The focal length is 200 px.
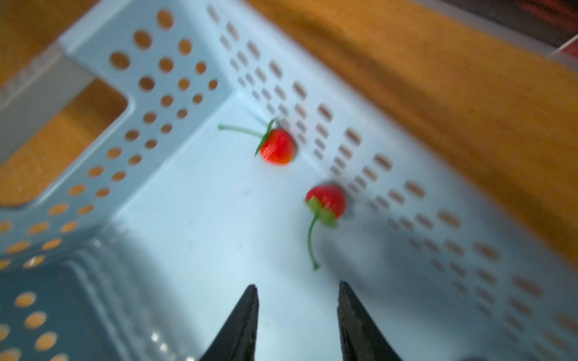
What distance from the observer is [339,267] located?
0.445ft

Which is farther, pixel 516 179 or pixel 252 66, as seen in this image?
pixel 516 179

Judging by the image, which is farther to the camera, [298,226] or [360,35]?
[360,35]

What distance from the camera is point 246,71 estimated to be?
125 millimetres

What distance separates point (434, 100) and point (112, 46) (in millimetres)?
211

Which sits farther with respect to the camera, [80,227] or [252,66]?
[80,227]

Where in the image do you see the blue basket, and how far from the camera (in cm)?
[187, 218], 15.4 cm

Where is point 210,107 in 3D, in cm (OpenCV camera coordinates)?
(-6.4, -5.5, 16.4)

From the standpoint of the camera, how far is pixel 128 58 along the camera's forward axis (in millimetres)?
107

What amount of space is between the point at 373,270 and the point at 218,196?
0.396ft

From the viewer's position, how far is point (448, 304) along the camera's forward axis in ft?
0.411

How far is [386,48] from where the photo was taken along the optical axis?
174 mm

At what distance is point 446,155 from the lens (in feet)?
0.491

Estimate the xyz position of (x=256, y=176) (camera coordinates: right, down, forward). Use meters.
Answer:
(-0.025, -0.002, 0.156)

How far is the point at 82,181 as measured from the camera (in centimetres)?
12.6

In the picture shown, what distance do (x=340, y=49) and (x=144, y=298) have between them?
0.788ft

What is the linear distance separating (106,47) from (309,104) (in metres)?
0.102

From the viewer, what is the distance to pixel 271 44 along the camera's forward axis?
89mm
